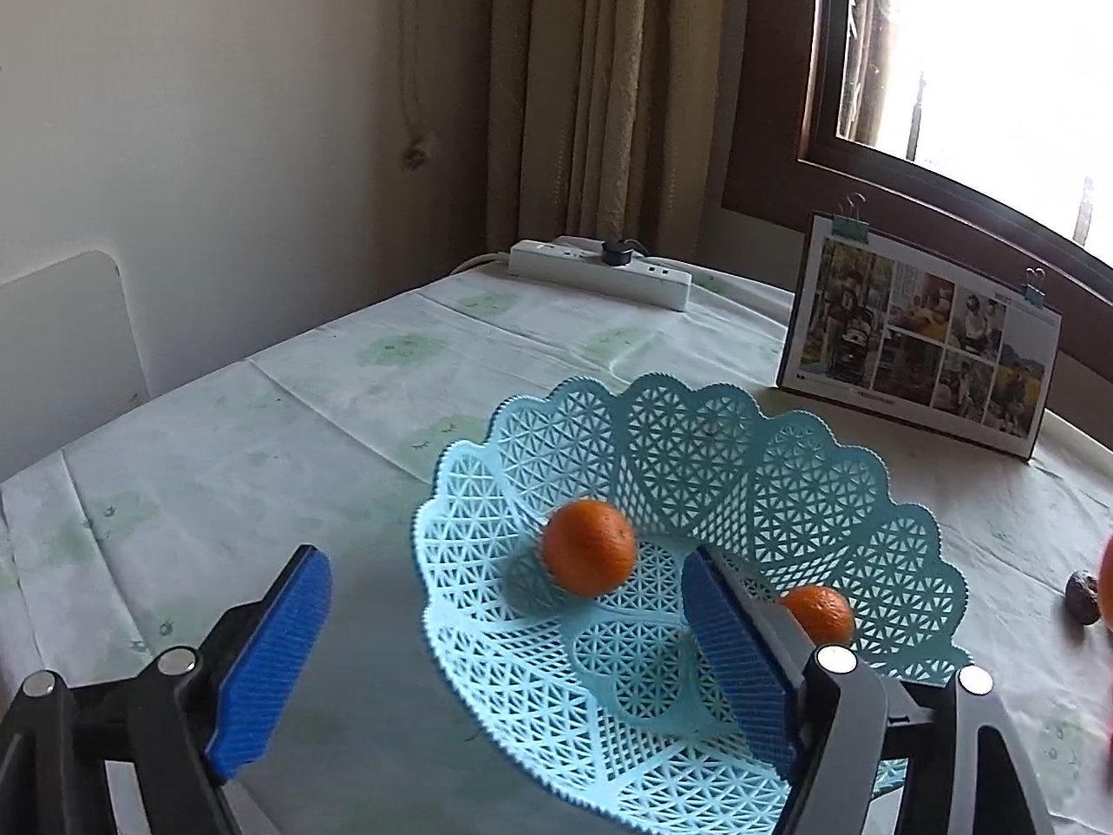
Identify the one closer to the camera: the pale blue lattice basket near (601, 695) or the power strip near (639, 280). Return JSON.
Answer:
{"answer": "pale blue lattice basket"}
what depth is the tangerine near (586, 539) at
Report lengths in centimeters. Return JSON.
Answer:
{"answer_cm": 19.4}
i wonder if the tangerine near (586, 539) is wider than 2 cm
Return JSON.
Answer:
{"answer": true}
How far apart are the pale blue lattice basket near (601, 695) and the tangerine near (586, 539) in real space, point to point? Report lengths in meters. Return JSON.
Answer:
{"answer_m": 0.059}
